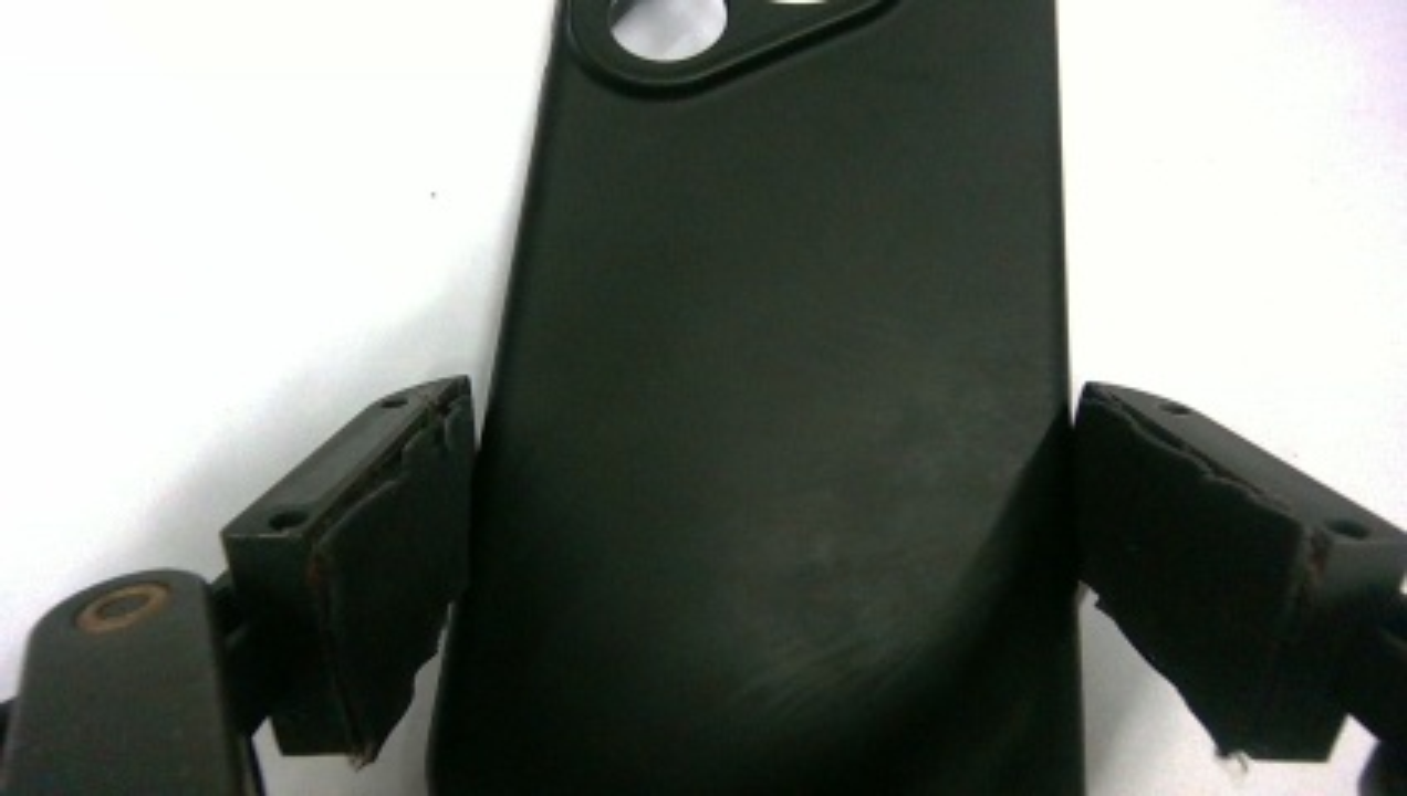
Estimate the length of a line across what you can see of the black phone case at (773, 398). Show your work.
True size ≈ 7.0 cm
Endpoints: (492, 398), (1066, 398)
Apparent size = 1066 - 492 = 574 px
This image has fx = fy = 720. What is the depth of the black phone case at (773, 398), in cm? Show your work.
Depth = focal length · true size / apparent size = 720 · 7.0 / 574 = 8.8 cm
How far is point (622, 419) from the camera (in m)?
0.09
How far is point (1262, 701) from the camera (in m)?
0.06
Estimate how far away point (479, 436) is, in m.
0.09
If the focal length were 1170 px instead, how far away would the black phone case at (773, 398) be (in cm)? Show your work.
Depth = focal length · true size / apparent size = 1170 · 7.0 / 574 = 14.3 cm
